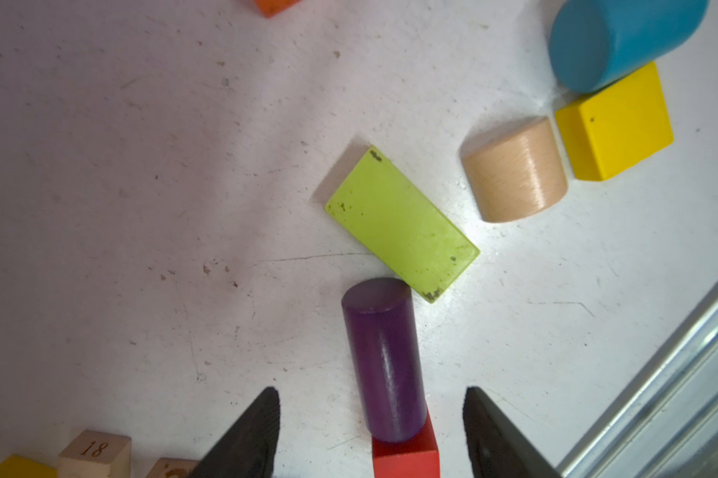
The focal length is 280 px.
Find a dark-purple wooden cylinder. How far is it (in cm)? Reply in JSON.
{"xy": [376, 303], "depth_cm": 10.6}
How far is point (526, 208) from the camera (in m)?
0.108
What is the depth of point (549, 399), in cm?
15.1
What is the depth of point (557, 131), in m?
0.116
